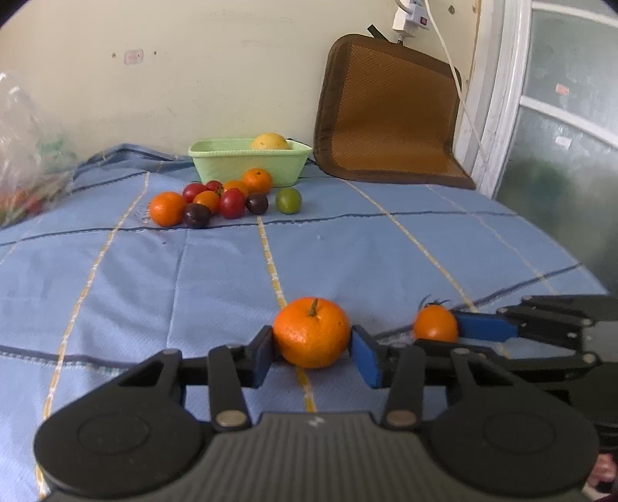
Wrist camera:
Starting a slow downward pan at the top of the picture, which would a viewer see before the other: the tangerine at pixel (311, 332) or the yellow fruit at pixel (270, 142)?
A: the yellow fruit
B: the tangerine
A
Would it be incorrect to say the tangerine at pixel (311, 332) sits farther from the lens than the yellow fruit at pixel (270, 142)?
A: yes
B: no
A
